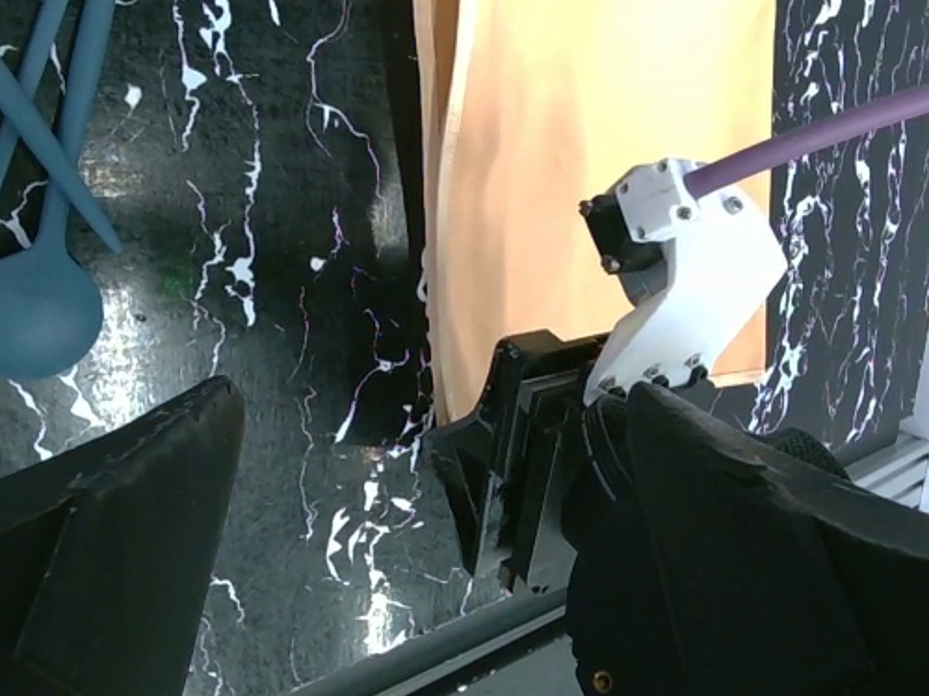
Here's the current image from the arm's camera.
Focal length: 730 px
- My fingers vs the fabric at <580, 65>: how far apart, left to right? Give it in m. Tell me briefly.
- Best guess: 0.064 m right.
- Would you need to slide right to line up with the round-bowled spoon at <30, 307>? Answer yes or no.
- No
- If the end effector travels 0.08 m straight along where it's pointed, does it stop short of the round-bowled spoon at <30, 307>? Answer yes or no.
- No
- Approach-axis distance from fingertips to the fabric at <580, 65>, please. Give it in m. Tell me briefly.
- Roughly 0.233 m.
